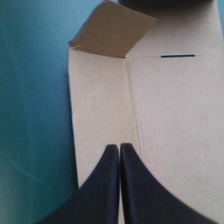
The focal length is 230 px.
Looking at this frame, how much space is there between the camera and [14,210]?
0.999 ft

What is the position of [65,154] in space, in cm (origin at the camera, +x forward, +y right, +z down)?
(32.6, -6.4, 5.9)

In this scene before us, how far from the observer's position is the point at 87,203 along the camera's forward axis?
7.0cm

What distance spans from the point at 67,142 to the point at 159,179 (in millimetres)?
142

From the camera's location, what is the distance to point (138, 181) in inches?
3.23

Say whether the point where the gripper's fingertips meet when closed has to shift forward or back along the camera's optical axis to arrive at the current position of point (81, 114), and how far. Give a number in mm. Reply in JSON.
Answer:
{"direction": "forward", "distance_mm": 214}

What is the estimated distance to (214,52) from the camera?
1.288 feet

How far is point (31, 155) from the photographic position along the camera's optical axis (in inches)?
12.56

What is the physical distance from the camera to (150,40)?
1.242ft

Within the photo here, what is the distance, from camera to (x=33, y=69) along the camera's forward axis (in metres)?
0.340

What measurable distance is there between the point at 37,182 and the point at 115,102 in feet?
0.502

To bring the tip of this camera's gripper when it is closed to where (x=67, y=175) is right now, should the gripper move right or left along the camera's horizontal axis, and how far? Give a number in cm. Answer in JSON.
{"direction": "left", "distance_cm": 6.5}

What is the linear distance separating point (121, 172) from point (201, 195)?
29.0 cm

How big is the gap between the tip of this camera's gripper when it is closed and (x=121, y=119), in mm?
225

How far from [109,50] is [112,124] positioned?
11.3 cm

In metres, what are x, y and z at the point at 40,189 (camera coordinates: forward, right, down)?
(0.313, -0.094, 0.102)

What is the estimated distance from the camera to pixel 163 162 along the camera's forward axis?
1.130 ft

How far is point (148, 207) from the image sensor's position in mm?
67

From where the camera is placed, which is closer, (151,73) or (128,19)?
(128,19)

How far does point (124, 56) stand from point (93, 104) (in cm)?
9.4

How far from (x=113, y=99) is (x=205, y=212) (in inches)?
8.32

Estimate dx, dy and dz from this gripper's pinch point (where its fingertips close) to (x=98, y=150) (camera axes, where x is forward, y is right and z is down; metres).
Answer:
(0.208, -0.024, 0.028)

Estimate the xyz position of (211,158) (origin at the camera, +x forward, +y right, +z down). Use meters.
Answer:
(0.358, 0.153, 0.071)

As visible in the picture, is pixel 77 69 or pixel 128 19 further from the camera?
pixel 77 69
